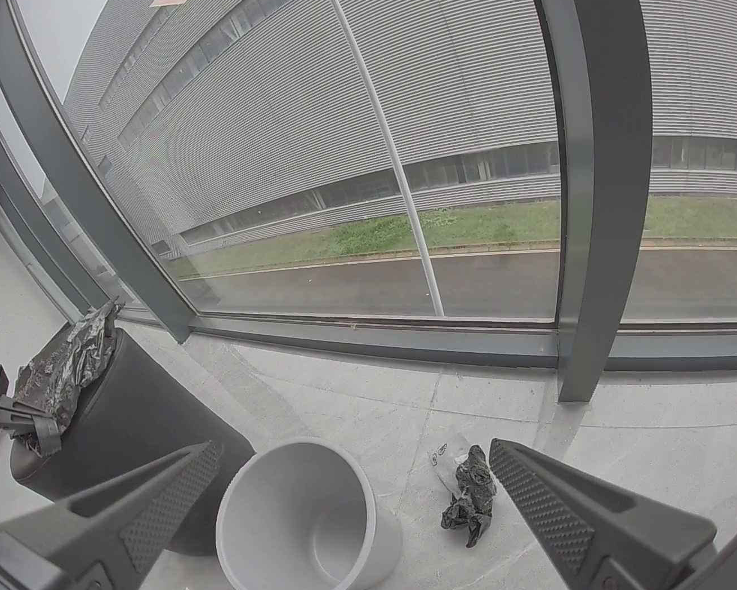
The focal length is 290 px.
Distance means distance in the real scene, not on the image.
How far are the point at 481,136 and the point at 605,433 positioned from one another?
553mm

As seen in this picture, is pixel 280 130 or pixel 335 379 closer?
pixel 280 130

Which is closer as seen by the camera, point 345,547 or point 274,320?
point 345,547

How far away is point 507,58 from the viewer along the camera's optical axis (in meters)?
0.310

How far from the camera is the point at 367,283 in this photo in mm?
710

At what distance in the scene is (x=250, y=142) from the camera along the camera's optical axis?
0.544 meters

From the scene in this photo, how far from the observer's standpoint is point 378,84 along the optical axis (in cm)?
39.6

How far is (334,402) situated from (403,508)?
30.4 cm

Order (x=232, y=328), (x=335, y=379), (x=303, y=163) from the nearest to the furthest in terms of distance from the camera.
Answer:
(x=303, y=163) → (x=335, y=379) → (x=232, y=328)

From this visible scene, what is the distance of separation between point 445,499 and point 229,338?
0.937 metres

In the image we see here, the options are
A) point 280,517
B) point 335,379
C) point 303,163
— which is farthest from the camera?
point 335,379

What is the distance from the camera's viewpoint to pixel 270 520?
0.380 meters

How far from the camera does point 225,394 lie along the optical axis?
83.8 cm

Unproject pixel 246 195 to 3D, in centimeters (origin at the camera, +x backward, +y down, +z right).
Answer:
(-64.9, -23.9, -28.9)

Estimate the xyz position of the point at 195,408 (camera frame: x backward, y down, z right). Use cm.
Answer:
(-45.9, 20.6, -31.3)

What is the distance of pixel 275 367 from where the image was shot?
0.861 metres

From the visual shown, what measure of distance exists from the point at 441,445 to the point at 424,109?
59.2 centimetres

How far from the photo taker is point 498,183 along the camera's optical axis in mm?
438

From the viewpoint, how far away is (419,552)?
0.394 metres

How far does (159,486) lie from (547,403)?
0.635 meters

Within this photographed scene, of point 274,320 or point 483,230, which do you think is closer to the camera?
point 483,230

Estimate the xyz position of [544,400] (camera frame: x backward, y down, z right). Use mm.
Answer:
(-519, 208, 354)

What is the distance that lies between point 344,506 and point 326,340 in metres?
0.434
